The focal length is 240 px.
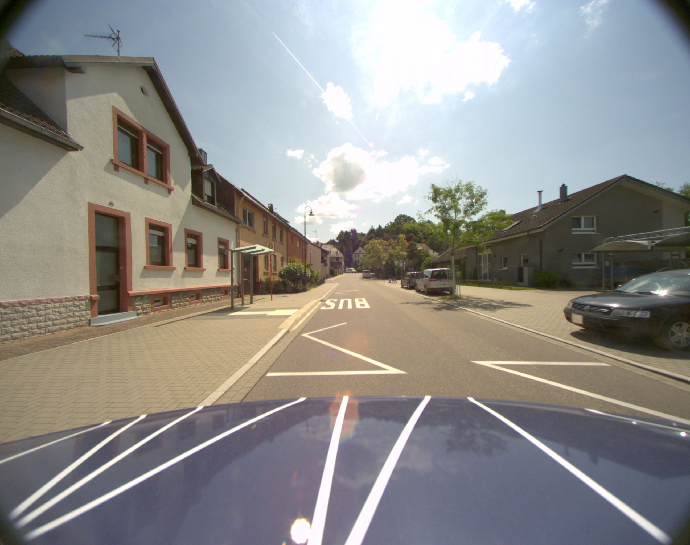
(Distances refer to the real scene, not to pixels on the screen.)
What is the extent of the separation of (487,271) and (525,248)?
643 cm

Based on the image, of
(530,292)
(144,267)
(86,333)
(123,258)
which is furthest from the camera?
(530,292)

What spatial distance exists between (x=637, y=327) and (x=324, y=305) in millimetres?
10633

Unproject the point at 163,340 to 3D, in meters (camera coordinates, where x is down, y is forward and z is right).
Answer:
(1.62, 6.00, -4.54)

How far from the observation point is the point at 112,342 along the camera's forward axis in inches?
231

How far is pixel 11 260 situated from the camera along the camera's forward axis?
5.37m

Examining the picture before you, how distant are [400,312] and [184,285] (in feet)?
31.3

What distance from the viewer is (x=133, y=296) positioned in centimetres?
819

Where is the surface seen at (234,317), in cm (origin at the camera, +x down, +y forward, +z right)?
(156, 886, -410)

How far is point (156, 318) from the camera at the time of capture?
8888 mm

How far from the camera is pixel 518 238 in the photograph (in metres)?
20.5

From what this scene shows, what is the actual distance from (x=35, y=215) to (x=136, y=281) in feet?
10.1

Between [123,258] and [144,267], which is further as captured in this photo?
[144,267]

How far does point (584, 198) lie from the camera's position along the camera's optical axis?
64.8ft

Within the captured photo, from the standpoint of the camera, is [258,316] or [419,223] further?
[419,223]

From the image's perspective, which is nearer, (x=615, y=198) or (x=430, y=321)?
(x=430, y=321)

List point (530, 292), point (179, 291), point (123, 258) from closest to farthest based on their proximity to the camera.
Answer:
point (123, 258) < point (179, 291) < point (530, 292)

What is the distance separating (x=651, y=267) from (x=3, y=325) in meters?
29.3

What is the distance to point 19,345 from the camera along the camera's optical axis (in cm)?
542

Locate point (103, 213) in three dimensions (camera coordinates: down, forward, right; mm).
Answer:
(-1876, 7323, -7353)

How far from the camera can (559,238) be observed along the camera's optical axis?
18570 millimetres

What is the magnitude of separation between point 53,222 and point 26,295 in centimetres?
185

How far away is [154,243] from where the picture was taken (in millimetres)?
9850
